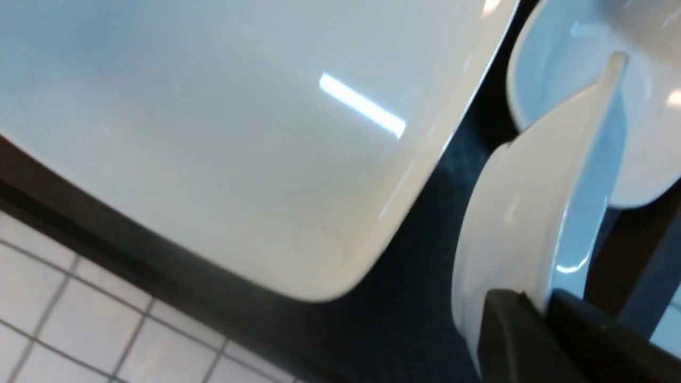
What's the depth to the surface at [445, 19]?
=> 0.280m
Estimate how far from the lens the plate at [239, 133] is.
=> 0.272m
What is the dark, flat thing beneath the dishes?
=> a dark tray
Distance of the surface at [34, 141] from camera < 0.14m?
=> no
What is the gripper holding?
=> The gripper is holding a white, glossy dish by its edge.
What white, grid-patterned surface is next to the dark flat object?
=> tiles
